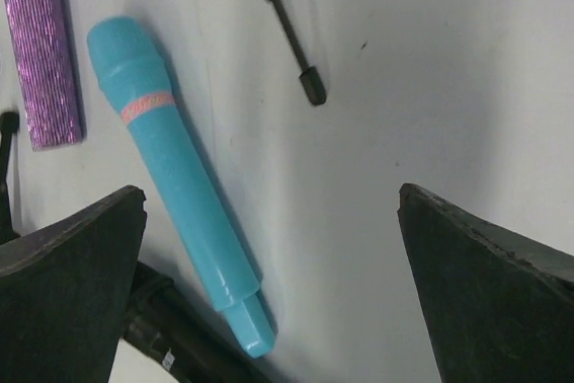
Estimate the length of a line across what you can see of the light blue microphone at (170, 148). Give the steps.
Physical size ~ 23.3 cm
Edge pixels: (104, 20), (272, 346)
Size in the image = sqrt((272 - 104)**2 + (346 - 20)**2) = 367 px
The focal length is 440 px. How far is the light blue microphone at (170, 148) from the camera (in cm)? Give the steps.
Depth = focal length * physical size / size in the image = 440 * 23.3 / 367 = 27.9 cm
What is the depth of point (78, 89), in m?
0.355
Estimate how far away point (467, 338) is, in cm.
9.8
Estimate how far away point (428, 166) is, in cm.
23.4
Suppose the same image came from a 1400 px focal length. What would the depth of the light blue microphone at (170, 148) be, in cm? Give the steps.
Depth = focal length * physical size / size in the image = 1400 * 23.3 / 367 = 88.9 cm
